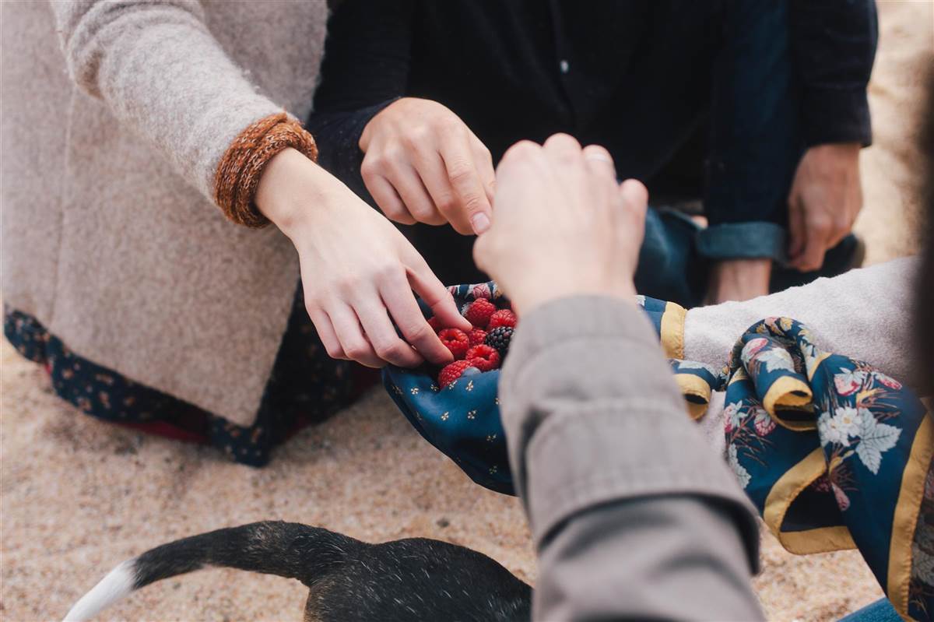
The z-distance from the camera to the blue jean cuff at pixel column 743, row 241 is 130.6 centimeters.
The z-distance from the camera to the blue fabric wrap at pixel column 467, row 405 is 72.1 centimeters.
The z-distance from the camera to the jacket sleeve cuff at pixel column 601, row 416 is 53.8 centimeters.
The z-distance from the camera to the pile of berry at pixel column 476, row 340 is 78.8 centimeters.
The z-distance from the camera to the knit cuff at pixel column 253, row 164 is 87.0 centimeters.
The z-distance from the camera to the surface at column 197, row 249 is 113.3 centimeters.
